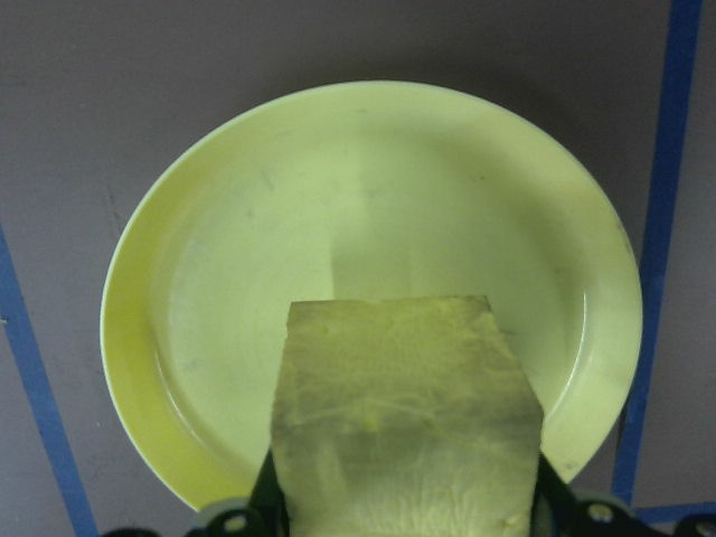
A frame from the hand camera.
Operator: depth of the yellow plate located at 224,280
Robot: ~0.185m.
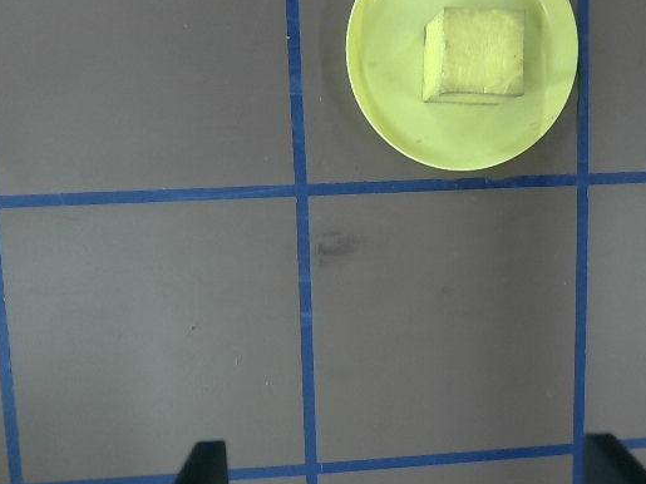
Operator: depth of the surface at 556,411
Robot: ~0.503m.
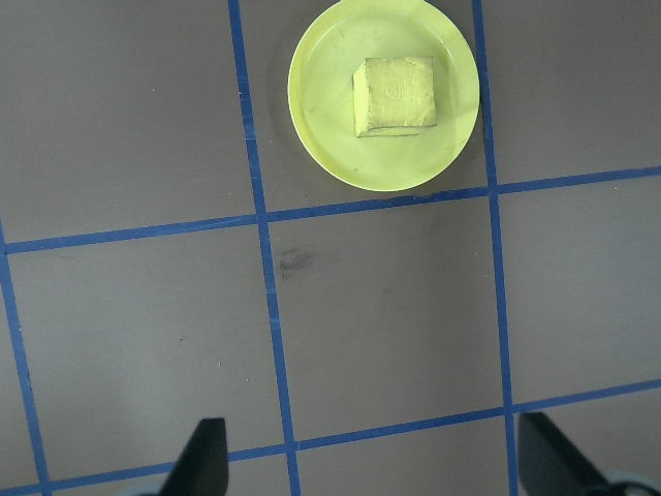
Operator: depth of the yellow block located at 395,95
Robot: ~0.407m.
